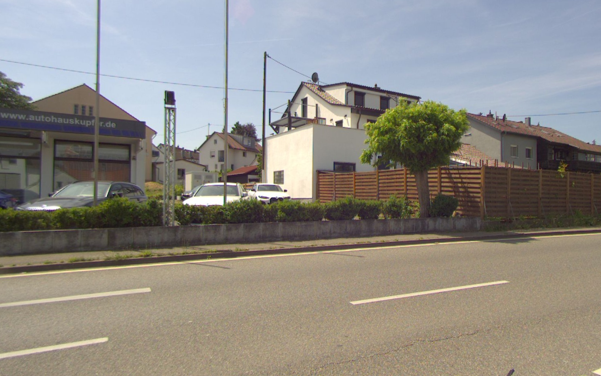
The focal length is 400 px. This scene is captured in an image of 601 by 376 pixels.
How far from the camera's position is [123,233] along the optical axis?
358 inches

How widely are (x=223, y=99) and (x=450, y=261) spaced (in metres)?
6.86

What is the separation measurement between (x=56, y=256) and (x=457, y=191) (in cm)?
1242

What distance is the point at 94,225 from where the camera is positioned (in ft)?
29.8

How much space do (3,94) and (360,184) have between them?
3486 cm

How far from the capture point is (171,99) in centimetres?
968

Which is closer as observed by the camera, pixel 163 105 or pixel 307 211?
pixel 163 105

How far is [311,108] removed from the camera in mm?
32452

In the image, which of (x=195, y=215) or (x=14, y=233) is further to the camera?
(x=195, y=215)

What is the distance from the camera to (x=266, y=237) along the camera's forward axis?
1042 cm

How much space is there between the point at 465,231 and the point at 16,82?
42560mm

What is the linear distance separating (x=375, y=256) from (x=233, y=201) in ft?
13.2

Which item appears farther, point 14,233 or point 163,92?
point 163,92

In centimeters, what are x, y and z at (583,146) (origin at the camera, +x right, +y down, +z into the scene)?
(3273, -463, 4433)

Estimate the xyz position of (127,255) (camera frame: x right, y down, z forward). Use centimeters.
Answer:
(-329, 124, 782)

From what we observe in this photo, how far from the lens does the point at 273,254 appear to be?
27.9ft

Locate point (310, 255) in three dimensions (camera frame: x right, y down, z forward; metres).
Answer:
(0.23, 1.38, 8.55)

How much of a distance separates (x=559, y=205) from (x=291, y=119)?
68.6 ft

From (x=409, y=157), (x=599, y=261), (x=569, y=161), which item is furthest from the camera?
(x=569, y=161)

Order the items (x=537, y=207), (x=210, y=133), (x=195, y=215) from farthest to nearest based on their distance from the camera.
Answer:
(x=210, y=133)
(x=537, y=207)
(x=195, y=215)

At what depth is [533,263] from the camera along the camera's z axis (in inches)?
305

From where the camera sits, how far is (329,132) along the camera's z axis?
24185 millimetres

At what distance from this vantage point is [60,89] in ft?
157
